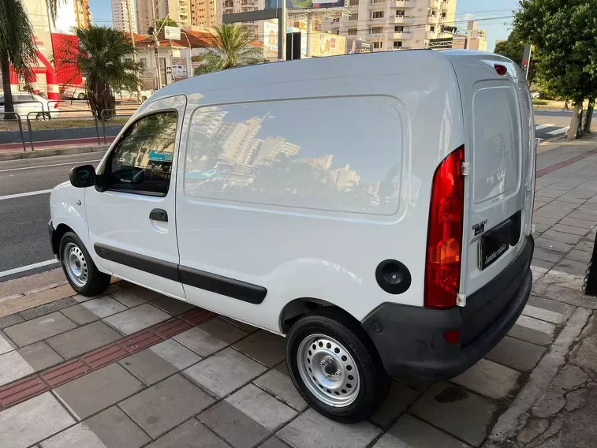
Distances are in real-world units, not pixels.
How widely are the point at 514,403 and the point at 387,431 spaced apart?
0.87 m

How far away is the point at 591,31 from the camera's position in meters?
15.1

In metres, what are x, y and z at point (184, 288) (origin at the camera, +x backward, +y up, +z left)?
(-3.41, -0.47, 0.84)

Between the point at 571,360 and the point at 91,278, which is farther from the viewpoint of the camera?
the point at 91,278

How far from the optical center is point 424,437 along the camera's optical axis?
8.56 feet

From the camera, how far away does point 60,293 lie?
4510 mm

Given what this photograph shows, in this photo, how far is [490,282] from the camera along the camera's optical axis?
2556 millimetres

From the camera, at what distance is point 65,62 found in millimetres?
23084

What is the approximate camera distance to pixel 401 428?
105 inches

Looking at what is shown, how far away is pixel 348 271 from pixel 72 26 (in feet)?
89.8

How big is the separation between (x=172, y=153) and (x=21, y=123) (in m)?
14.9

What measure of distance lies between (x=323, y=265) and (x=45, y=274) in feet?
12.5

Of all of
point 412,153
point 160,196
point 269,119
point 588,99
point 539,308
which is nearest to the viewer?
point 412,153

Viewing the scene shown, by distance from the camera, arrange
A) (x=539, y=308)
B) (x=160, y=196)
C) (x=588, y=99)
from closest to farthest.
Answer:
1. (x=160, y=196)
2. (x=539, y=308)
3. (x=588, y=99)

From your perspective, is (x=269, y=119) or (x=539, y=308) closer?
(x=269, y=119)

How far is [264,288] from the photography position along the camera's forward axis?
288 cm

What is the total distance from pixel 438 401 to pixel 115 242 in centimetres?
273

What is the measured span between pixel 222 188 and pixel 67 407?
166cm

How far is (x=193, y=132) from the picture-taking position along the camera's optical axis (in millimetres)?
3117

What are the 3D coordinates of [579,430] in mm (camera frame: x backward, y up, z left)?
(-2658, -1179, -1605)

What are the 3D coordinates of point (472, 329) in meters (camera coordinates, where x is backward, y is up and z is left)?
(-2.40, -0.54, -0.90)

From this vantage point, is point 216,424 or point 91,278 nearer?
point 216,424

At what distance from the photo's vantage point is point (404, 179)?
221 centimetres
